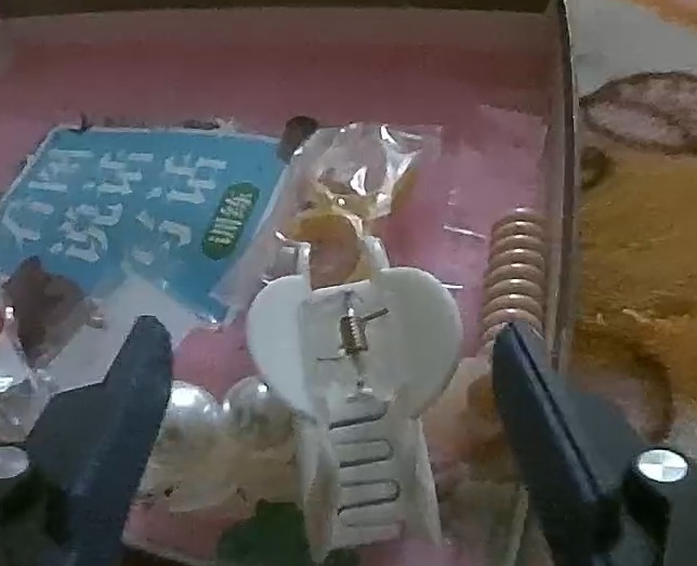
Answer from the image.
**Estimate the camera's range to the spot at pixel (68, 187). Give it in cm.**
About 25.2 centimetres

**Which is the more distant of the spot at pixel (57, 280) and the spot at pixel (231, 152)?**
The spot at pixel (231, 152)

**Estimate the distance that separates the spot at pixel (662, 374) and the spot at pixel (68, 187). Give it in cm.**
About 22.8 centimetres

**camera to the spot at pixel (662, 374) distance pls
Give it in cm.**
About 18.0 centimetres

